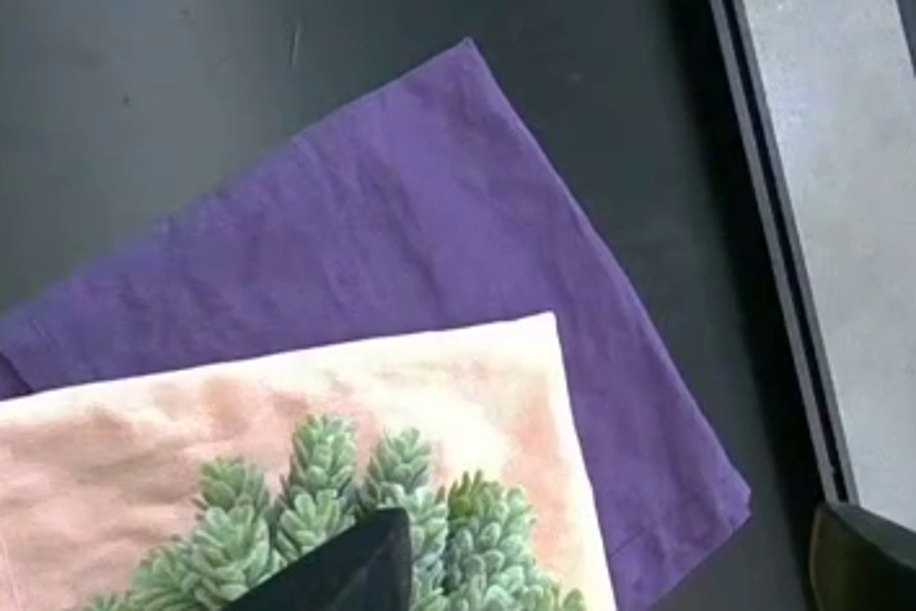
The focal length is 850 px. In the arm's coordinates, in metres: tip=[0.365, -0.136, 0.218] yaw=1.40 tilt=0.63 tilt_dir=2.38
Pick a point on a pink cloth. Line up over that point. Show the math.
Pink cloth: at (11, 503)
Spot straight below the gripper: (332, 545)
Gap right in the picture ≈ -0.102 m
Gap up in the picture ≈ 0.012 m
Picture right, in the arm's axes = (cos(yaw), sin(yaw)) = (cos(1.40), sin(1.40)) = (0.170, 0.985)
Picture up, in the arm's axes = (-sin(yaw), cos(yaw)) = (-0.985, 0.170)
Move = gap right * picture right + gap up * picture up = -0.102 * (0.170, 0.985) + 0.012 * (-0.985, 0.170) = (-0.029, -0.098) m
Goal = tip + move = (0.365, -0.136) + (-0.029, -0.098) = (0.336, -0.234) m
Length of the move = sqrt((-0.029)^2 + (-0.098)^2) = 0.102 m
Already lined up (within 0.02 m)? 0.102 >= 0.02, so no
